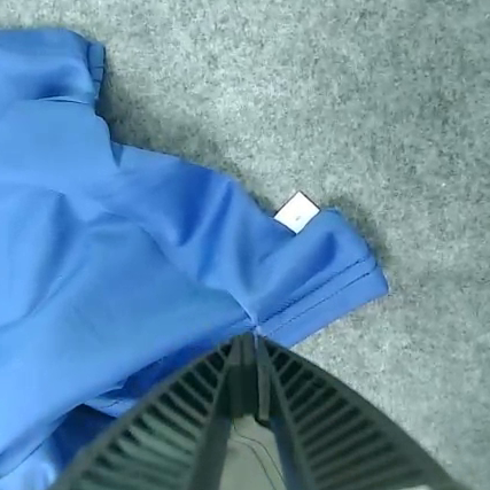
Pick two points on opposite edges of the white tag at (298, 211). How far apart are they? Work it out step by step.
Physical size ≈ 1.6 cm
Edges: (286, 226), (309, 199)
Size in pixels = √((309 - 286)² + (226 - 199)²) = 35 px
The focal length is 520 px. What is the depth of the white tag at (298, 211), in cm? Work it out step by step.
Distance from the camera = focal length · physical size / size in pixels = 520 · 1.6 / 35 = 23.8 cm
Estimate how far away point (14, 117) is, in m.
0.204
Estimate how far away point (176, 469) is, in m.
0.088
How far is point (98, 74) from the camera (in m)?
0.220
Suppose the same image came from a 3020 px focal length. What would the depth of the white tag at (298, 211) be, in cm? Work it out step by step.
Distance from the camera = focal length · physical size / size in pixels = 3020 · 1.6 / 35 = 138.1 cm
